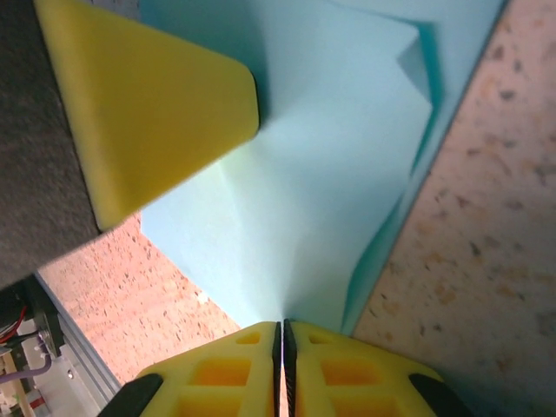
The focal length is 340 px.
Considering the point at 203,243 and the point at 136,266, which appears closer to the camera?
the point at 203,243

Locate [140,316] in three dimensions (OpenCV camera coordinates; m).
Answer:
(-0.072, 0.054, 0.174)

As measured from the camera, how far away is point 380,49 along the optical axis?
57mm

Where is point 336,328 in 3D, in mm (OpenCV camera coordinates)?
(14, 28, 82)

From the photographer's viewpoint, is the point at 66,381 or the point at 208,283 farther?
the point at 66,381

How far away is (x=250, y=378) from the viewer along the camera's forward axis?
0.061m

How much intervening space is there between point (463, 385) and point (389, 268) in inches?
0.99

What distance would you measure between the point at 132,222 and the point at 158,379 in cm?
10.0

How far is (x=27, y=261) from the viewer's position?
5.1 cm

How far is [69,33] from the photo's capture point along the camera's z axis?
4.4 cm

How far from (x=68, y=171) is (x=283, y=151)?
0.143 ft

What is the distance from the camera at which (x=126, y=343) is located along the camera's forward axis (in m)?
0.204

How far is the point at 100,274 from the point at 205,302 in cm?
11.3

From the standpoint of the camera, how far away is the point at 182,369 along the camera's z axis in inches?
2.54

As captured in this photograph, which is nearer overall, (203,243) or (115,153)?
(115,153)

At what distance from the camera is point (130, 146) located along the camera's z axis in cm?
5.2

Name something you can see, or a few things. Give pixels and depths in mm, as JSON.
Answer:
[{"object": "creased paper", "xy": [321, 191], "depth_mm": 73}]

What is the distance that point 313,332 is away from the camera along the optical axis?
81 millimetres
